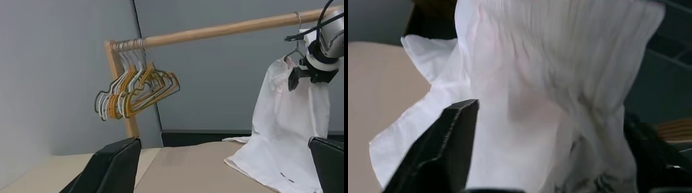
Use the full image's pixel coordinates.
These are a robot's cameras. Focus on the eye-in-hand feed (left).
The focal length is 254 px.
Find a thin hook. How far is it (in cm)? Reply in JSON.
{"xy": [298, 22], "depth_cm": 58.8}
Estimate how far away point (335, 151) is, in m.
0.083
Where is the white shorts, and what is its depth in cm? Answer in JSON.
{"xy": [288, 125], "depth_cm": 58.7}
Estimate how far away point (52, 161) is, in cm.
77.0
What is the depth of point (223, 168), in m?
0.586
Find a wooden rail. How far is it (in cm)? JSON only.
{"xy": [220, 27], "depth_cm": 64.4}
